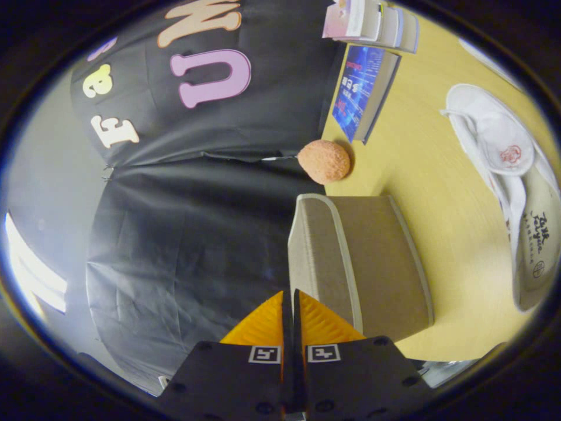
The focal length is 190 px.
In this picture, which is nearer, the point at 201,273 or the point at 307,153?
the point at 307,153

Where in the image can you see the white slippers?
(516, 187)

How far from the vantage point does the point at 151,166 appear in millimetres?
859

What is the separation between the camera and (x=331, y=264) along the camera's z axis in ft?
0.702

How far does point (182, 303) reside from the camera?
588 mm

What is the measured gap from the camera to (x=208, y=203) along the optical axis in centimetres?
80.4

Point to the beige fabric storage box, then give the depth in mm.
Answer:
[363,263], 222 mm

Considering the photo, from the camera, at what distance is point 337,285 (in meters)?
0.197

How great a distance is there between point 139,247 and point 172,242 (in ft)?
0.620

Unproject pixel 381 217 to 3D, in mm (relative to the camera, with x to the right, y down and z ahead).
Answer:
(158, 11, 272)

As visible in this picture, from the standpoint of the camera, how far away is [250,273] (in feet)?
2.180

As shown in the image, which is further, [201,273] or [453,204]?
[201,273]

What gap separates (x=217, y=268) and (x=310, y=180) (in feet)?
1.963

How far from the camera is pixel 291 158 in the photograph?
2.994 ft

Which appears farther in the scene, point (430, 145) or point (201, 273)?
point (201, 273)

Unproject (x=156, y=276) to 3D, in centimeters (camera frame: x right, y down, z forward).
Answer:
(-52.1, 30.5, 62.9)

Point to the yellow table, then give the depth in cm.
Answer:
[428,152], 20.4 cm

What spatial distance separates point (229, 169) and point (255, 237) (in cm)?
38.9

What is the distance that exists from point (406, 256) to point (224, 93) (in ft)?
2.772

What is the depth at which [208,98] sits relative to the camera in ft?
2.069

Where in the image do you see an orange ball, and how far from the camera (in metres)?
(324, 160), 0.461 metres
